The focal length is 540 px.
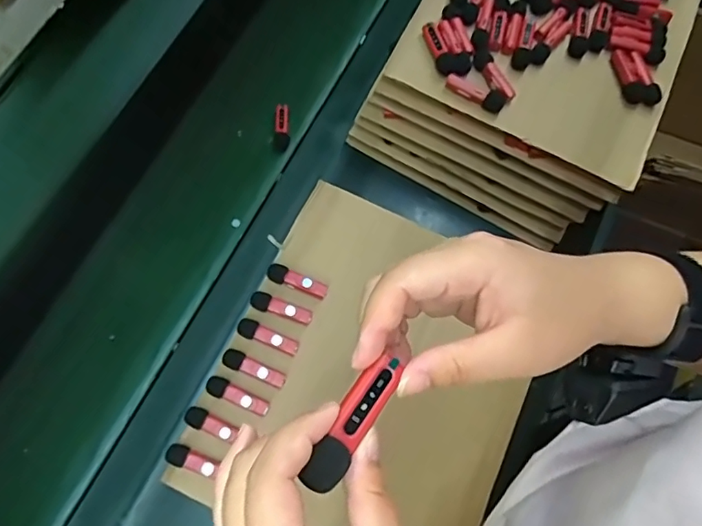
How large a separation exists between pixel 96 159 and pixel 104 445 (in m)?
0.451

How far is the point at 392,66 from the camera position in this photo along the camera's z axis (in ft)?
1.932

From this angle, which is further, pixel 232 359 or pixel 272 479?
pixel 232 359

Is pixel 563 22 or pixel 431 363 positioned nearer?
pixel 431 363

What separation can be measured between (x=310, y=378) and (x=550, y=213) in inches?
13.47

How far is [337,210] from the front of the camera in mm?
600

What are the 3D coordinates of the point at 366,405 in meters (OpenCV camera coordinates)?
(0.007, 0.061, 0.233)

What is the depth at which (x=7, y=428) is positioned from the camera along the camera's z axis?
0.720 metres

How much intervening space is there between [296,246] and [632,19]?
46.3cm

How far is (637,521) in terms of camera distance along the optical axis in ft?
0.825

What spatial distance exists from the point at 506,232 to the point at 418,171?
0.137m

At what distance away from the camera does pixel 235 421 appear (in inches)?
20.58

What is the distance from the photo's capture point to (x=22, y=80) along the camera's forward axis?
0.790m

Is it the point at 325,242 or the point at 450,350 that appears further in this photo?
the point at 325,242

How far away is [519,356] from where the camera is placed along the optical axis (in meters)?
0.241

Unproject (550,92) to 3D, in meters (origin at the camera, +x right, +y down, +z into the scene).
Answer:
(0.220, -0.187, 0.592)

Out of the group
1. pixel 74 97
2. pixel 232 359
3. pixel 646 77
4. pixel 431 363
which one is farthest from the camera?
pixel 74 97

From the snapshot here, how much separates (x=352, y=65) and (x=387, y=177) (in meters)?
0.194

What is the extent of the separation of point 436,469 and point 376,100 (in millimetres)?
413

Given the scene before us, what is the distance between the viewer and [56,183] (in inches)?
31.62

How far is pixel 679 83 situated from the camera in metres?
0.957

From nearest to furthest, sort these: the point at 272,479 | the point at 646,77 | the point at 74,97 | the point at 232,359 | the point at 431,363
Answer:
1. the point at 272,479
2. the point at 431,363
3. the point at 232,359
4. the point at 646,77
5. the point at 74,97

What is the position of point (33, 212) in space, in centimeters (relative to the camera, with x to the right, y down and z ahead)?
(-46.3, -7.4, 78.5)
